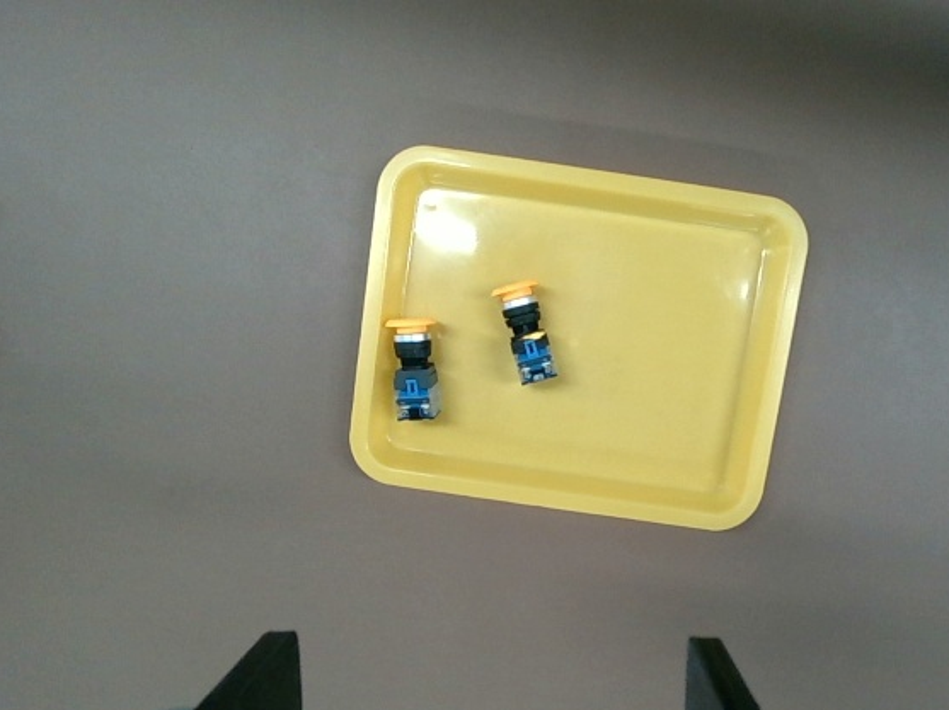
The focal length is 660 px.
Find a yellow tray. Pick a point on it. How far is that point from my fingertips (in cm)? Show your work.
Where the fingertips would meet: at (499, 651), depth ≈ 16.4 cm
Yellow tray: at (668, 280), depth ≈ 53.7 cm
Ahead = object depth - fingertip depth = 53.7 - 16.4 = 37.3 cm
Right of the fingertips ≈ 11.3 cm
Down from the fingertips ≈ -16.7 cm
Straight-line distance = √(ahead² + right² + down²) = √(37.3² + 11.3² + (-16.7)²) = 42.4 cm
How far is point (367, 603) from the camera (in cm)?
57.0
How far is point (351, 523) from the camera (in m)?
0.563
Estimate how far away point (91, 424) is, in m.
0.555
